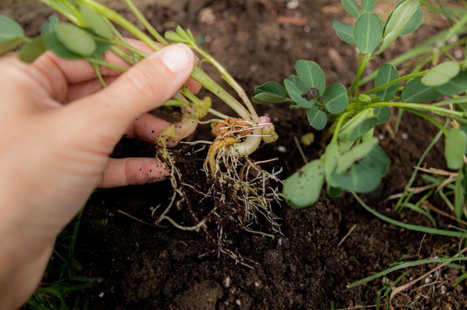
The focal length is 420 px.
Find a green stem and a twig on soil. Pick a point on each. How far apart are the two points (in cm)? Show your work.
Green stem: pixel (229, 81), depth ≈ 22.0 cm
Twig on soil: pixel (134, 217), depth ≈ 22.9 cm
Gap across the image ≈ 8.9 cm
Depth gap = 22.9 − 22.0 = 0.9 cm
Total distance = √(gap across the image² + depth gap²) = √(8.9² + 0.9²) = 8.9 cm
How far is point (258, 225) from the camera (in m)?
0.24
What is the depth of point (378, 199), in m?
0.27
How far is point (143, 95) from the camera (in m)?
0.18
